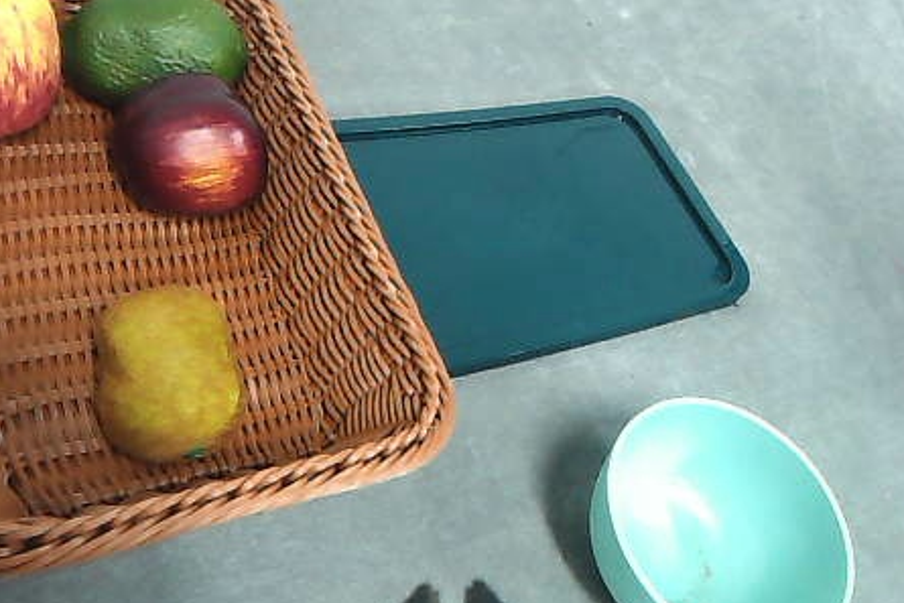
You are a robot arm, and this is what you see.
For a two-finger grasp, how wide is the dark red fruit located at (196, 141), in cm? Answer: Around 6.8 cm
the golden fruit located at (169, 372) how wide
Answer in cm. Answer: Around 5.1 cm
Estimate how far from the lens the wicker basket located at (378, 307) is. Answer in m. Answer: Around 0.385 m
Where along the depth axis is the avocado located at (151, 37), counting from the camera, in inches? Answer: Around 16.2 in
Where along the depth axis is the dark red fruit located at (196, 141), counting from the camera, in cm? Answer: Around 38.9 cm
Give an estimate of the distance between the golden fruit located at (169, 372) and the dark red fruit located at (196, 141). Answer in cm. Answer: Around 11.2 cm
